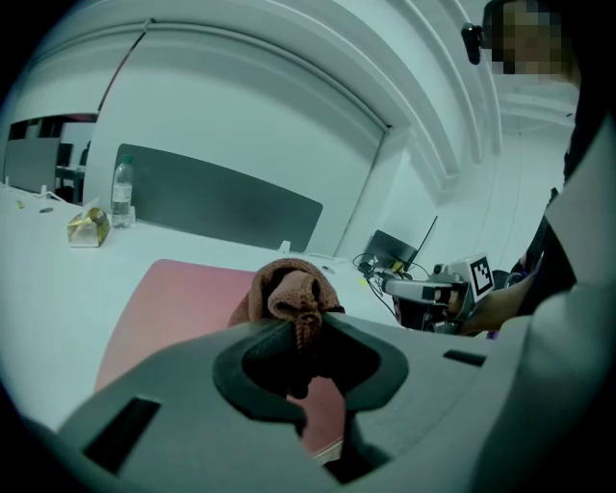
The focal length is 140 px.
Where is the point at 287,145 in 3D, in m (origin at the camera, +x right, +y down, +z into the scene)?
(-0.111, -0.540, 0.696)

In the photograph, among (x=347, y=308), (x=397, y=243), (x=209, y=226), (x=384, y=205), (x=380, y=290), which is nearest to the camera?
(x=347, y=308)

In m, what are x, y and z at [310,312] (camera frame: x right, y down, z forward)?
(0.002, 0.046, 0.093)

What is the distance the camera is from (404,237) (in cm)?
114.7

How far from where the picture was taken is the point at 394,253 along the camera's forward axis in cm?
103.0

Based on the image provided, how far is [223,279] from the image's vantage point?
0.32m

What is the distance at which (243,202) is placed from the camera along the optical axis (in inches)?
18.54

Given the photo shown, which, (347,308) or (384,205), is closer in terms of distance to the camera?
(347,308)

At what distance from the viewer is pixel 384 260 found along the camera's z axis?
3.322ft

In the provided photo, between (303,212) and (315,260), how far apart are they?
24.1 centimetres

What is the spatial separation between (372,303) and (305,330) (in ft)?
1.60

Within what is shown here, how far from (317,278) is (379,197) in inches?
38.87

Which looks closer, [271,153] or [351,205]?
[271,153]

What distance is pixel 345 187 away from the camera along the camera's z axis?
3.085 ft

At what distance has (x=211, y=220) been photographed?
0.45 metres

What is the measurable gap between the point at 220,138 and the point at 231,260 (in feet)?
2.02

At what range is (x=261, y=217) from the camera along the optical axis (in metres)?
0.52

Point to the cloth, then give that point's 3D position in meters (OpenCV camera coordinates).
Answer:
(295, 294), at (-0.008, 0.031, 0.090)
